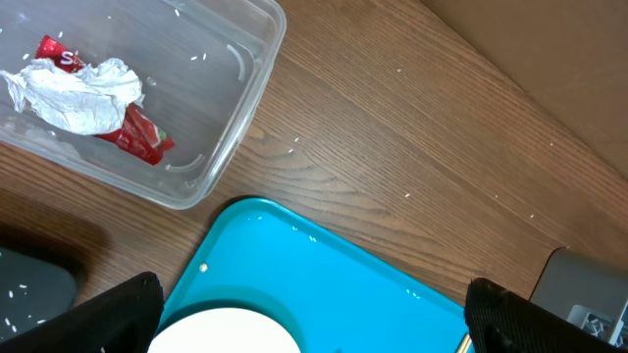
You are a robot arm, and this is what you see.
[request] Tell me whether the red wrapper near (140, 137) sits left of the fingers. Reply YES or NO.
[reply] YES
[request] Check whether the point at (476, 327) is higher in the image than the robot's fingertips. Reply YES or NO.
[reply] NO.
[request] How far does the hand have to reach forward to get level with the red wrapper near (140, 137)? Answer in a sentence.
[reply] That'd be 21.2 cm.
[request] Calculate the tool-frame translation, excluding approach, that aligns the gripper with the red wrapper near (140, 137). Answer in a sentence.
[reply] It's 16.4 cm to the left and 2.5 cm down in the gripper's frame.
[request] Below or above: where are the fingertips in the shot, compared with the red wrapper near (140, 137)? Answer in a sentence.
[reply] In the shot, the fingertips are below the red wrapper near (140, 137).
